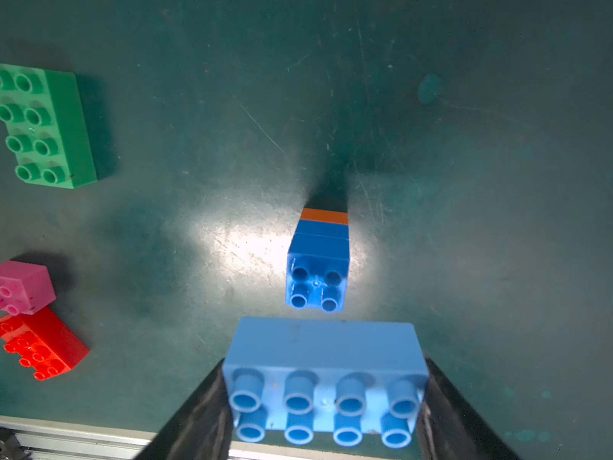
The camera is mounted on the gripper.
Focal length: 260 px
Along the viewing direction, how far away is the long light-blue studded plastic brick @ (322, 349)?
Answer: About 85 mm
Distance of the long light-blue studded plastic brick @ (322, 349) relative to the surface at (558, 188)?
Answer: About 188 mm
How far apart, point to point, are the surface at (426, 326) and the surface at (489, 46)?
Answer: About 186 mm
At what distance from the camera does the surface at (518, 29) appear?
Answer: About 134 mm
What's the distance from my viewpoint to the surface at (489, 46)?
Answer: About 139 mm
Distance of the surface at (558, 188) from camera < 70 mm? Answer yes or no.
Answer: No
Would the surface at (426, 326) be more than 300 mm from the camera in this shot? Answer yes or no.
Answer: No
